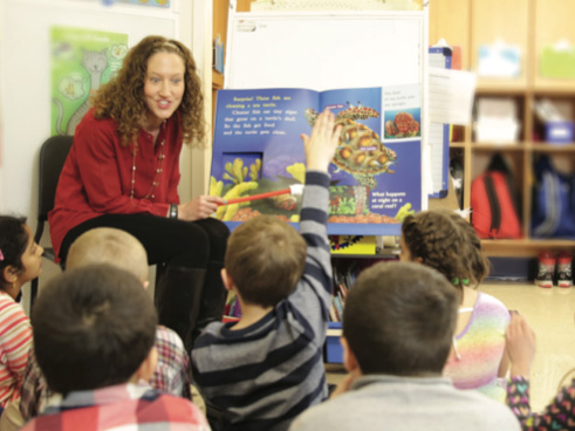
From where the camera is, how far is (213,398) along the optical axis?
1.36 m

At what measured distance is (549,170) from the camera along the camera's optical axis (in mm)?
4926

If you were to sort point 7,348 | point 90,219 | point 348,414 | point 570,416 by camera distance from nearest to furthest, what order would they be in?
point 348,414
point 570,416
point 7,348
point 90,219

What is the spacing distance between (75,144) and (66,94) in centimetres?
62

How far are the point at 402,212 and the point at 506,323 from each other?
88cm

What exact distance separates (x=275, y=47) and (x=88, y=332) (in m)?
2.03

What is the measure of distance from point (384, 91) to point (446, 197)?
112 centimetres

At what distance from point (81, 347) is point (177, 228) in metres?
1.21

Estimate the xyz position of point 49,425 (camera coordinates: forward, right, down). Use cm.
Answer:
(90, -31, 27)

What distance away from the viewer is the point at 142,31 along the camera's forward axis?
9.61ft

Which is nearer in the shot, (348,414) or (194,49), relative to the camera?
(348,414)

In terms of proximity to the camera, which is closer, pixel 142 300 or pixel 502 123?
pixel 142 300

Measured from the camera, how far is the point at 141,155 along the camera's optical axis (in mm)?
2308

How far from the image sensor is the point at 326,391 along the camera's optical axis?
1468mm

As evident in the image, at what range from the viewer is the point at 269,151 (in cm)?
246

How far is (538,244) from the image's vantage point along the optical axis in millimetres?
5018

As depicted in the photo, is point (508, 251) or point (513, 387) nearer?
point (513, 387)

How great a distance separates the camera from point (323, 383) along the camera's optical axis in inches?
56.4

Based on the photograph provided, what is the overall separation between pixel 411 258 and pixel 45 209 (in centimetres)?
161

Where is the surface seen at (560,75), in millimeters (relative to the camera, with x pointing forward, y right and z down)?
(4885, 1960, -1006)

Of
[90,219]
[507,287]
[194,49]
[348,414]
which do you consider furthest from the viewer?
[507,287]

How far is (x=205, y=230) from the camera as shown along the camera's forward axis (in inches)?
88.2

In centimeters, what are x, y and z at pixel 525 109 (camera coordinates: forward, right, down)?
(495, 173, -77)
